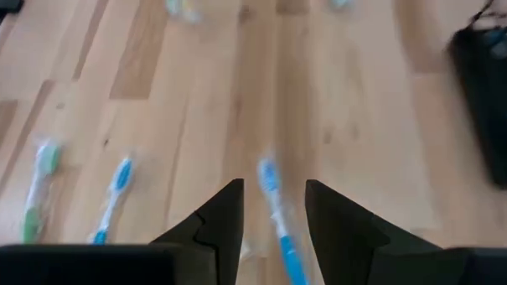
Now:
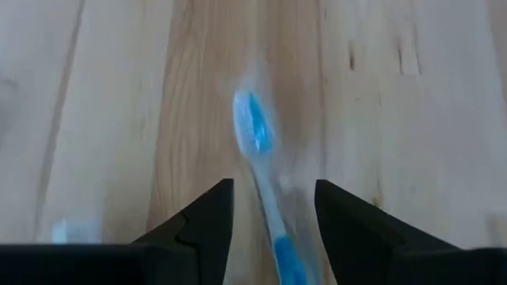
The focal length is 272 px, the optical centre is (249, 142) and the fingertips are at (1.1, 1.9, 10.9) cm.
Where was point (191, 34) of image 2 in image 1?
[238, 129]
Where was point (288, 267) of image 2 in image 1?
[288, 253]
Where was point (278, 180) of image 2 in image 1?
[281, 205]
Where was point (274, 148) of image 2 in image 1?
[280, 188]
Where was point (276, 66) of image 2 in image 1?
[282, 145]
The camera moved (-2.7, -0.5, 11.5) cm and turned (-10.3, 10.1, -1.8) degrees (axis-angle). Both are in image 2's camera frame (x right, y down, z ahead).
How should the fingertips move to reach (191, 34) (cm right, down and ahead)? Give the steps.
Same point in image 1: (238, 129)
Lens distortion: small
Corrected for the turn = (238, 129) rotated by (10.3, -10.1, 1.8) degrees = (189, 77)
Shift in y = 77 − 34 = 43 px
Pixels from centre = 77 − 142 = -65 px
Depth = (focal length × move down − pixels from centre × move ahead) / shift = (272 × (-0.5) − (-65) × 11.5) / 43 = (-136 − (-747.5)) / 43 = 611.5 / 43 = 14.2 cm
Right of the camera = (x − centre x) × depth / focal length = (191 − 249) × 14.2 / 272 = -3.0 cm
Down from the camera = (y − centre y) × depth / focal length = (34 − 142) × 14.2 / 272 = -5.6 cm
Offset = (right, down, depth) − fingertips = (-3.0, -5.6, 14.2) − (1.1, 1.9, 10.9) = (-4.1, -7.5, 3.3) cm
Would closing now pinch that exact spot? no
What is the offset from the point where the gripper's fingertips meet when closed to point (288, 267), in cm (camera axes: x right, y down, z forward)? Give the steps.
Same point in image 1: (288, 253)
Lens distortion: small
Corrected for the turn = (288, 253) rotated by (10.3, -10.1, 1.8) degrees = (236, 199)
Shift in y = 199 − 267 = -68 px
Pixels from centre = 199 − 142 = 57 px
Depth = (focal length × move down − pixels from centre × move ahead) / shift = (272 × (-0.5) − 57 × 11.5) / (-68) = (-136 − 655.5) / (-68) = -791.5 / (-68) = 11.6 cm
Right of the camera = (x − centre x) × depth / focal length = (288 − 249) × 11.6 / 272 = 1.7 cm
Down from the camera = (y − centre y) × depth / focal length = (267 − 142) × 11.6 / 272 = 5.3 cm
Offset = (right, down, depth) − fingertips = (1.7, 5.3, 11.6) − (1.1, 1.9, 10.9) = (0.6, 3.4, 0.7) cm
Would closing now pinch that exact spot? no
